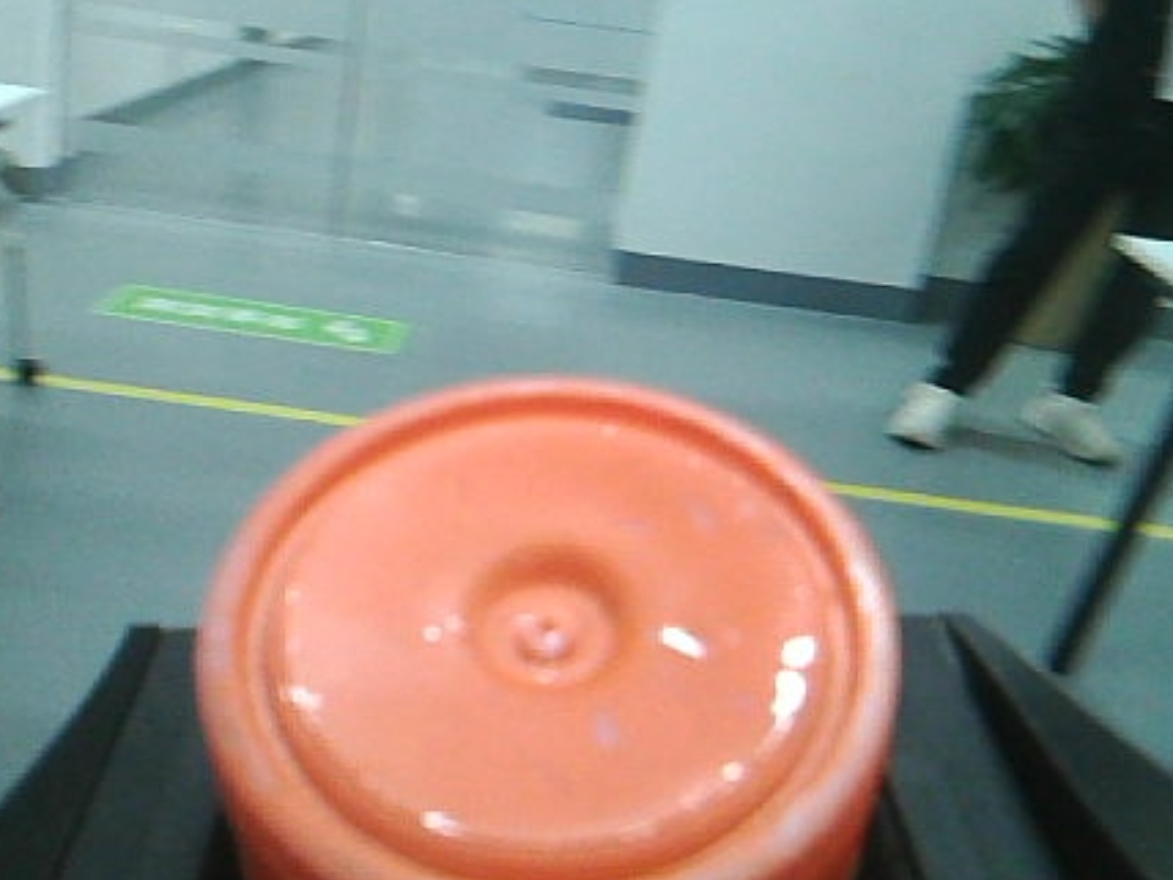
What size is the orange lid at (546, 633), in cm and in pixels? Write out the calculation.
Real span: about 4.2 cm
Edges: (235, 541), (853, 724)
Apparent span = sqrt((853 - 235)^2 + (724 - 541)^2) = 645 px
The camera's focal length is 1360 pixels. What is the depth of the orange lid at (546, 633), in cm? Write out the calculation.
Distance = focal length * real span / apparent span = 1360 * 4.2 / 645 = 8.9 cm
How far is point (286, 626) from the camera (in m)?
0.09
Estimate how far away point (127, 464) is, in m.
2.56
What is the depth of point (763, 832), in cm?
7.7
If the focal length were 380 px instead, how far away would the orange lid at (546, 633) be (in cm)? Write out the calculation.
Distance = focal length * real span / apparent span = 380 * 4.2 / 645 = 2.5 cm
